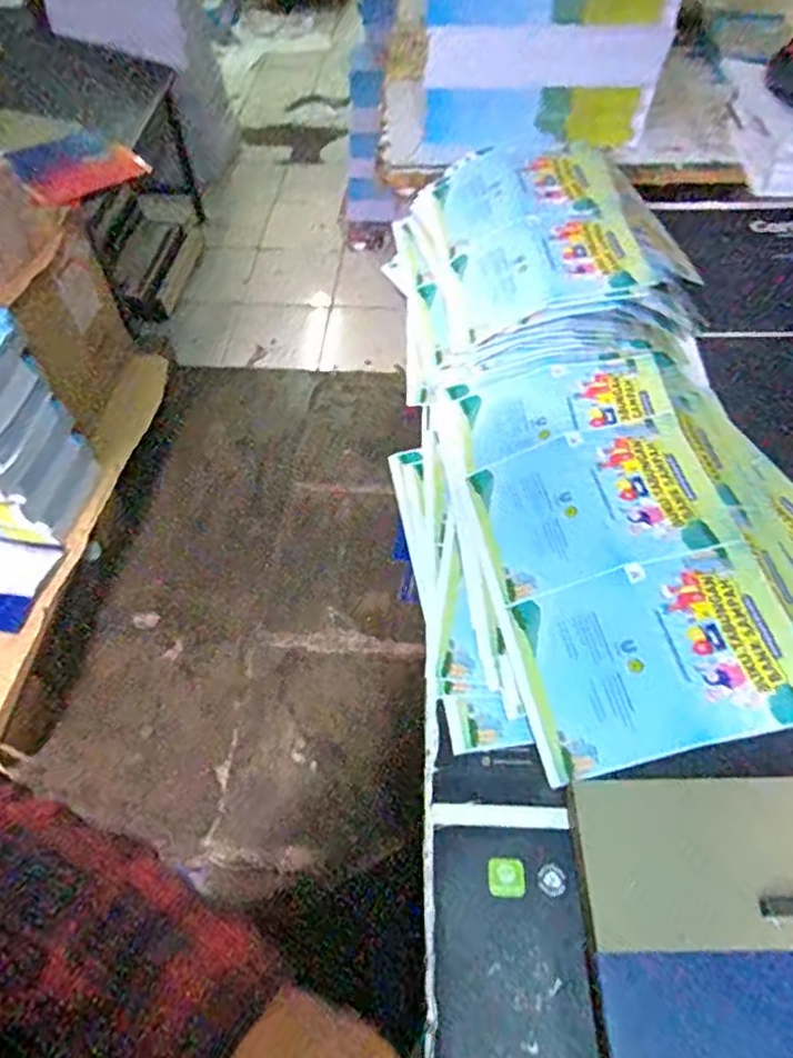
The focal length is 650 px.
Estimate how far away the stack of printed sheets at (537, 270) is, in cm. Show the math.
Edges: (405, 361), (702, 280)
Real span ≈ 38.8 cm
Span in the image = sqrt((702 - 405)^2 + (361 - 280)^2) = 308 px
Distance = focal length * real span / span in the image = 650 * 38.8 / 308 = 81.9 cm
